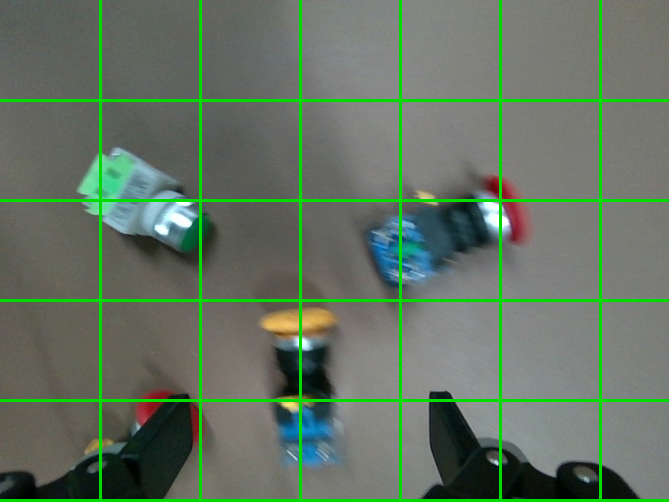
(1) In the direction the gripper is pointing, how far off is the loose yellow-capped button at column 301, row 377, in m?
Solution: 0.037 m.
